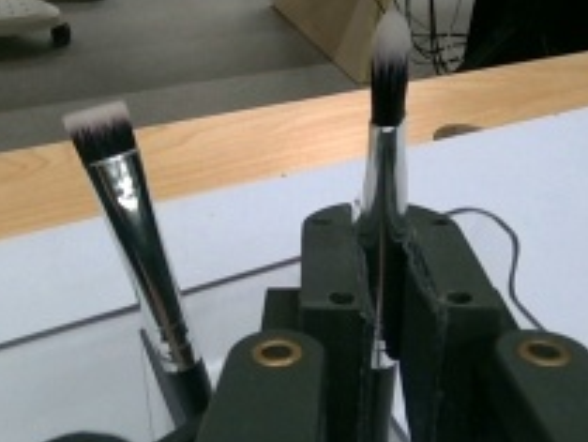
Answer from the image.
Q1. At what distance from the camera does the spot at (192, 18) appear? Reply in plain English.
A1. Somewhere near 191.1 cm.

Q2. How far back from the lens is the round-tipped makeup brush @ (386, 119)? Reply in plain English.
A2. Its depth is about 9.2 cm.

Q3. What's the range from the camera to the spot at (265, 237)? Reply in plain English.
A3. The camera is 28.1 cm from the spot at (265, 237).

